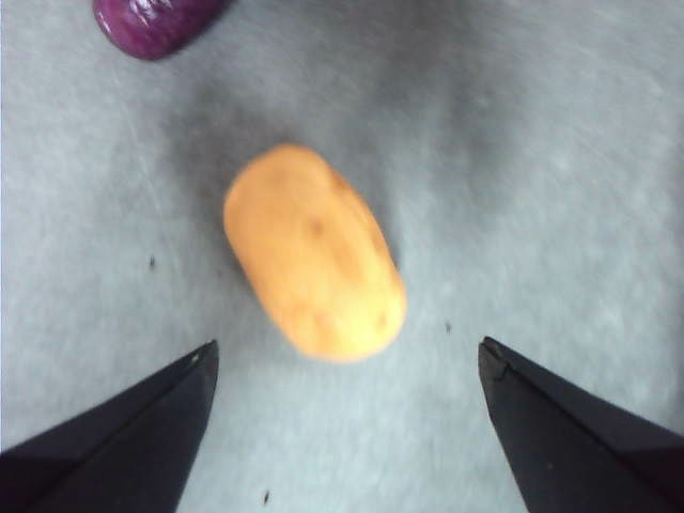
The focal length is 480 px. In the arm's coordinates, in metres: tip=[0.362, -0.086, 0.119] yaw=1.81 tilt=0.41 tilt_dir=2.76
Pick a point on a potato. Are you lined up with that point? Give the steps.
Potato: at (315, 254)
Spot straight below the gripper: (315, 324)
Offset right in the picture ~ 0.000 m
Offset up in the picture ~ 0.027 m
Picture right, in the arm's axes = (cos(yaw), sin(yaw)) = (cos(1.81), sin(1.81)) = (-0.237, 0.972)
Picture up, in the arm's axes = (-sin(yaw), cos(yaw)) = (-0.972, -0.237)
Move = offset right * picture right + offset up * picture up = 0.000 * (-0.237, 0.972) + 0.027 * (-0.972, -0.237) = (-0.026, -0.006) m
Target = tip + move = (0.362, -0.086) + (-0.026, -0.006) = (0.336, -0.092) m
Length of the move = sqrt((-0.026)**2 + (-0.006)**2) = 0.027 m
Lined up (within 0.02 m)? 0.027 >= 0.02, so no
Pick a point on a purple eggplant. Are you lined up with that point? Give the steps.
Purple eggplant: at (156, 21)
Spot straight below the gripper: (315, 324)
Offset right in the picture ~ -0.057 m
Offset up in the picture ~ 0.117 m
Picture right, in the arm's axes = (cos(yaw), sin(yaw)) = (cos(1.81), sin(1.81)) = (-0.237, 0.972)
Picture up, in the arm's axes = (-sin(yaw), cos(yaw)) = (-0.972, -0.237)
Move = offset right * picture right + offset up * picture up = -0.057 * (-0.237, 0.972) + 0.117 * (-0.972, -0.237) = (-0.100, -0.083) m
Target = tip + move = (0.362, -0.086) + (-0.100, -0.083) = (0.262, -0.169) m
Length of the move = sqrt((-0.100)**2 + (-0.083)**2) = 0.130 m
Lined up (within 0.02 m)? 0.130 >= 0.02, so no
